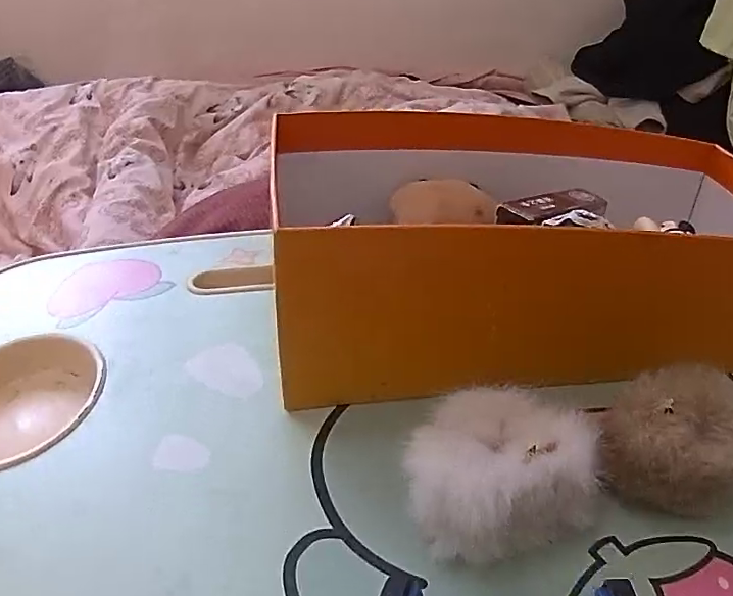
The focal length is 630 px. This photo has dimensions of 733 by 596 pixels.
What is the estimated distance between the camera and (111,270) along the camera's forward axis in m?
0.302

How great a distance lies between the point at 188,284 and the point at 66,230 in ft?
1.710

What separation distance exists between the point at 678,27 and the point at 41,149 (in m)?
1.208

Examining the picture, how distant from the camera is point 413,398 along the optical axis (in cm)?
21.9

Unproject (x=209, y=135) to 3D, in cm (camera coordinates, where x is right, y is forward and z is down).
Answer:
(-25.8, 97.6, -26.8)

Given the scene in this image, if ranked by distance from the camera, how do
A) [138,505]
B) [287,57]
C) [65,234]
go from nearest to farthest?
[138,505] < [65,234] < [287,57]

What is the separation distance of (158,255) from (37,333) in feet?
0.256

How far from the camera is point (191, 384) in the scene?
0.225m

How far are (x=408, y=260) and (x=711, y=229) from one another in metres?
0.230

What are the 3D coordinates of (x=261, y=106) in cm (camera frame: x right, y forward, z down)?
(-18.5, 102.8, -32.7)

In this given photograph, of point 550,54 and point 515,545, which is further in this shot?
point 550,54

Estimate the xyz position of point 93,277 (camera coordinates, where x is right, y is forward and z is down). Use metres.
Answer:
(-0.138, 0.297, -0.016)

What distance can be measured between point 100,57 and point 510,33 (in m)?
0.970

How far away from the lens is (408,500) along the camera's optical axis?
0.587 ft

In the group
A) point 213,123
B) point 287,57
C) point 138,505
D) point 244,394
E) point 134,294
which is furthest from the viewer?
point 287,57

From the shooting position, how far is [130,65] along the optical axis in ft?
4.511

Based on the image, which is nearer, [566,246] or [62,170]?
[566,246]

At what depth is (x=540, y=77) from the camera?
140.4cm

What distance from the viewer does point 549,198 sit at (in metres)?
0.277

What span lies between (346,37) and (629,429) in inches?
55.28

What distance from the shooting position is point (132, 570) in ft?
0.510

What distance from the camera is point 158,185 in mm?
740

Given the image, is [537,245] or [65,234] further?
[65,234]
